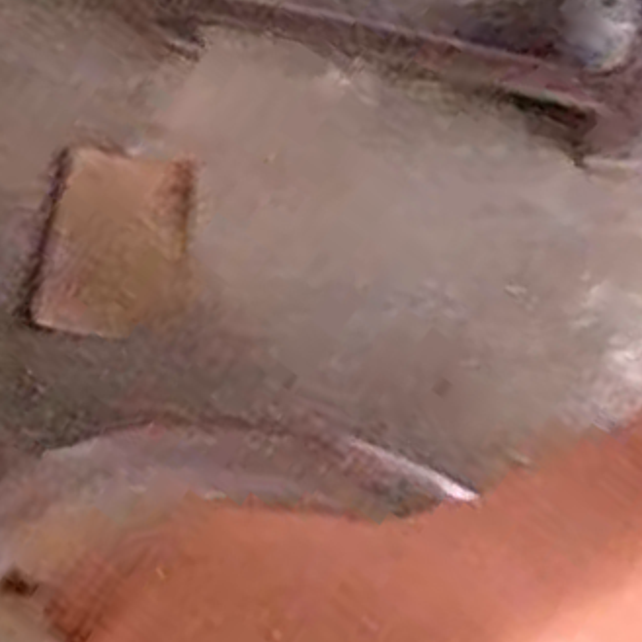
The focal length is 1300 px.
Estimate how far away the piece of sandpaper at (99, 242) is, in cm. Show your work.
Opposite edges: (106, 148), (106, 339)
Real span ≈ 10.2 cm
Apparent span = 339 − 148 = 191 px
Depth = focal length × real span ÷ apparent span = 1300 × 10.2 ÷ 191 = 69.4 cm
